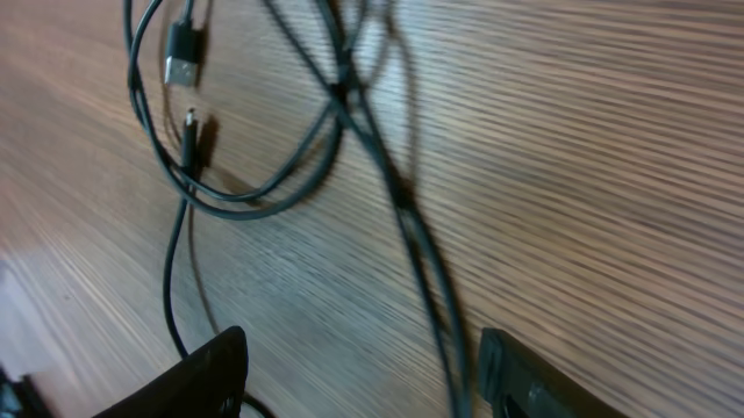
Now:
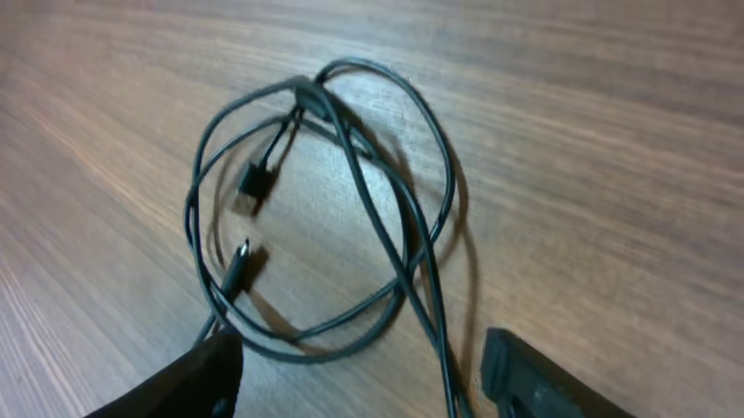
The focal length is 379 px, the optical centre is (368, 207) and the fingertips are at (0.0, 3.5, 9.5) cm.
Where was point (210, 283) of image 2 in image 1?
[172, 165]
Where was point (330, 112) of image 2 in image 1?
out of view
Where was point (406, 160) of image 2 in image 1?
out of view
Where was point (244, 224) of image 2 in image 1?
[190, 97]
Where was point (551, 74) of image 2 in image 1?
out of view
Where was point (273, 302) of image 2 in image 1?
[231, 168]
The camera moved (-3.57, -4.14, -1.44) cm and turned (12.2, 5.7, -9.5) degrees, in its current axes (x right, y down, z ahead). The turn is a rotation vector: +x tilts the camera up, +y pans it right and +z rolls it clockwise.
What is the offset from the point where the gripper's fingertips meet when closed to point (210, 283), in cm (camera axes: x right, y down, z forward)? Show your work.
Same point in image 1: (172, 165)
Lens distortion: small
Without the rotation = (172, 165) rotated by (-12.2, -5.7, 9.5) degrees = (127, 209)
Disparity in x = 127 - 210 = -83 px
Pixels from centre = 127 - 368 = -241 px
Depth = (focal length * move right - pixels from centre * move ahead) / disparity = (379 * (-3.57) - (-241) * (-1.44)) / (-83) = (-1353.03 - 347.04) / (-83) = -1700.07 / (-83) = 20.5 cm
Right of the camera = (x - centre x) * depth / focal length = (210 - 368) * 20.5 / 379 = -8.5 cm
Down from the camera = (y - centre y) * depth / focal length = (283 - 207) * 20.5 / 379 = 4.1 cm
Offset = (right, down, depth) - fingertips = (-8.5, 4.1, 20.5) - (0.0, 3.5, 9.5) = (-8.5, 0.6, 11.0) cm
Would the fingertips close on that exact spot? no
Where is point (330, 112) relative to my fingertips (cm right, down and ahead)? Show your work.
Same point in image 1: out of view, so can't triangulate
Depth ~ 17.8 cm
Right of the camera = (x - centre x) * depth / focal length = (330 - 368) * 17.8 / 379 = -1.8 cm
Down from the camera = (y - centre y) * depth / focal length = (112 - 207) * 17.8 / 379 = -4.5 cm
Offset = (right, down, depth) - fingertips = (-1.8, -4.5, 17.8) - (0.0, 3.5, 9.5) = (-1.8, -8.0, 8.3) cm
Would the fingertips close on that exact spot? no
